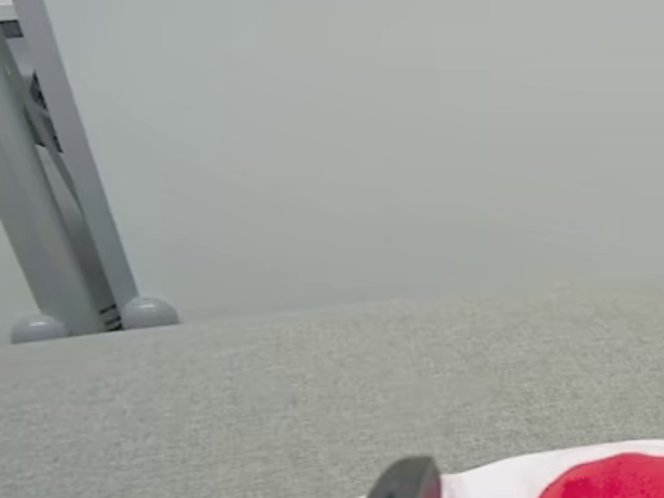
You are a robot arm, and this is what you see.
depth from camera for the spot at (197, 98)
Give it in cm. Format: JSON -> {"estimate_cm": 65.8}
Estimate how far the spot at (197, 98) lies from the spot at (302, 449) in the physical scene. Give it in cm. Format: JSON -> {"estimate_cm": 39.9}
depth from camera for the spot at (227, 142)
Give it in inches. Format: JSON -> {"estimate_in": 26.4}
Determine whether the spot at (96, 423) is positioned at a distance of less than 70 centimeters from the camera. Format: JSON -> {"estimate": true}
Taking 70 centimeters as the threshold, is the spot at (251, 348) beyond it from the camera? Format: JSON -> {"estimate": false}
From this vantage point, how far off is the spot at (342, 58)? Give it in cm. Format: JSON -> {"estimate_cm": 64.4}
